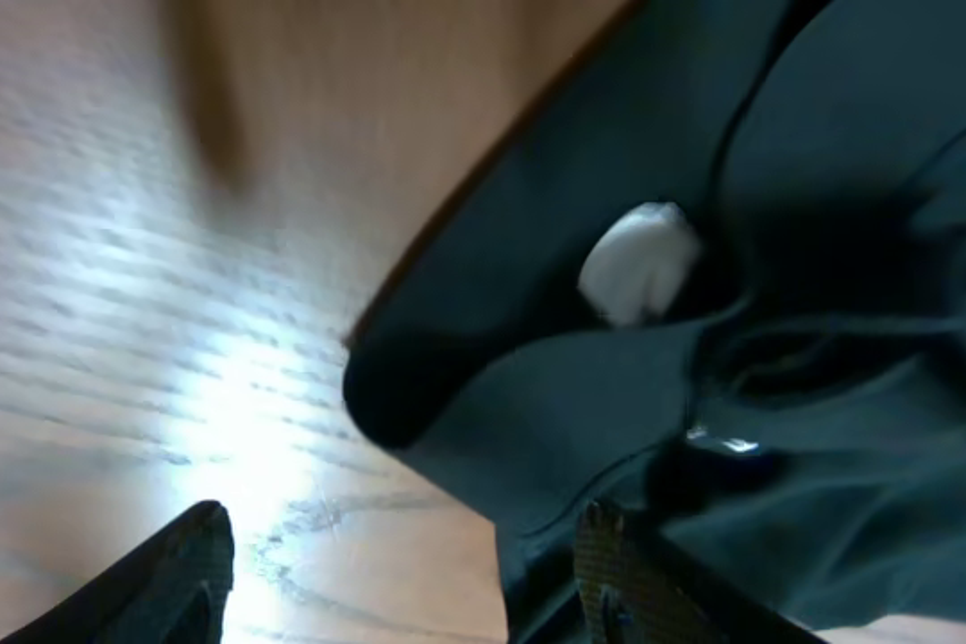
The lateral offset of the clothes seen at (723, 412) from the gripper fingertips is 10 centimeters right.
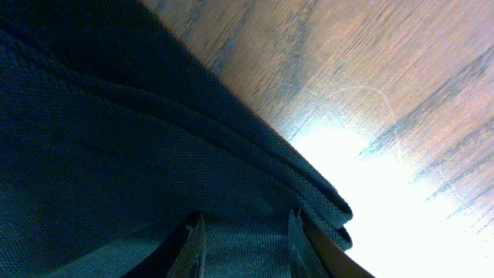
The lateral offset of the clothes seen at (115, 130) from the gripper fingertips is 4 centimeters left.
